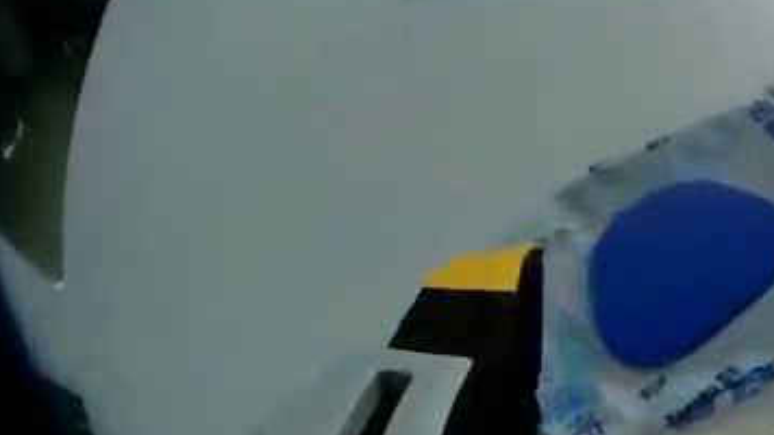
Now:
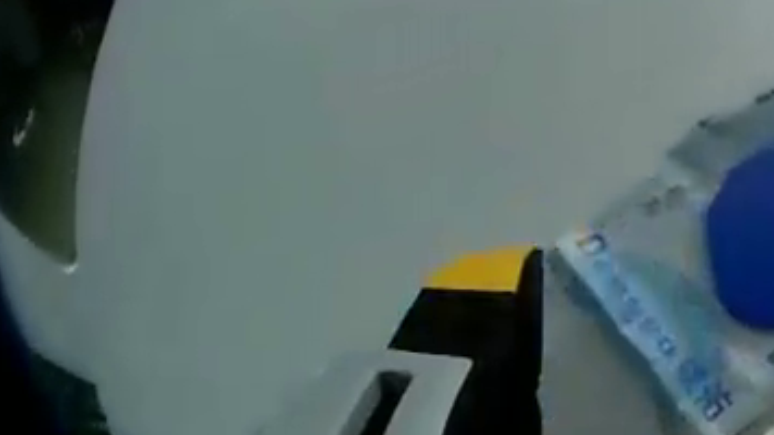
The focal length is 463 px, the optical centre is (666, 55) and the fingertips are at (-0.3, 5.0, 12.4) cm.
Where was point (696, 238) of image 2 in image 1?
[580, 278]
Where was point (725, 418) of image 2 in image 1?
out of view
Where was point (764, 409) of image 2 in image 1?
out of view
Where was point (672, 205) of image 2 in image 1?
[559, 247]
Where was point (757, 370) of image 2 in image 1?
[630, 406]
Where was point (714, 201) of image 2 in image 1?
[598, 243]
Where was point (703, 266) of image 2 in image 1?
[585, 304]
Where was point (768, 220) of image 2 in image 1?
[654, 262]
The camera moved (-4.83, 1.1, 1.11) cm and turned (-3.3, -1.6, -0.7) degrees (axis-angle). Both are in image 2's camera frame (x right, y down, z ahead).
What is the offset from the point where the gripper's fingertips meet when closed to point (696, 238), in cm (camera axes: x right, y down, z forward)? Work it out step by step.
Match in image 1: (580, 278)
Lens distortion: too large to triangulate
Depth by eye ≈ 18.6 cm
Right of the camera ≈ 1.3 cm
Down from the camera ≈ 7.8 cm
Offset = (right, down, depth) − fingertips = (1.3, 7.8, 18.6) − (-0.3, 5.0, 12.4) = (1.6, 2.8, 6.2) cm
Between the fingers? no
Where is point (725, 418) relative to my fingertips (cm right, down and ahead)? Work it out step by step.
Match in image 1: out of view, so can't triangulate
Depth by eye ≈ 13.5 cm
Right of the camera ≈ 2.2 cm
Down from the camera ≈ 13.8 cm
Offset = (right, down, depth) − fingertips = (2.2, 13.8, 13.5) − (-0.3, 5.0, 12.4) = (2.5, 8.8, 1.1) cm
Between the fingers? no
